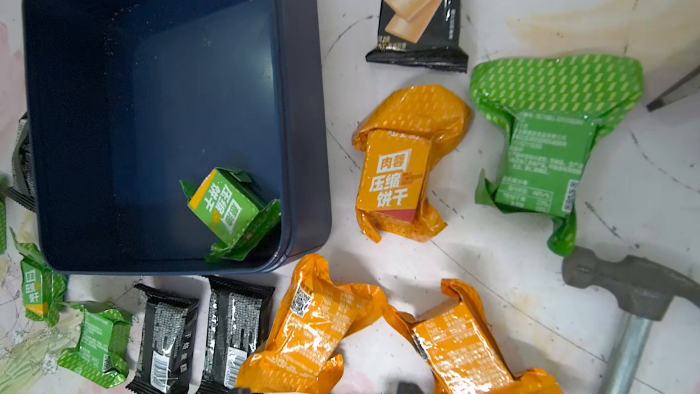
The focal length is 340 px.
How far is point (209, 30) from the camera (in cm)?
23.4
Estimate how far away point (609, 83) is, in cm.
14.8
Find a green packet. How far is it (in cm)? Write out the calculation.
Location: (556, 103)
Endpoints: (500, 210), (569, 56)
Size in the image = √((569 - 500)² + (210 - 56)²) = 169 px
Actual size ≈ 7.4 cm
Depth = focal length × actual size / size in the image = 340 × 7.4 / 169 = 14.9 cm
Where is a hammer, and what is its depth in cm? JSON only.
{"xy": [642, 282], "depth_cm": 14.2}
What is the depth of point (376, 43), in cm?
18.2
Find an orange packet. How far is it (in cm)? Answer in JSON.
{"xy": [323, 311], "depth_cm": 18.3}
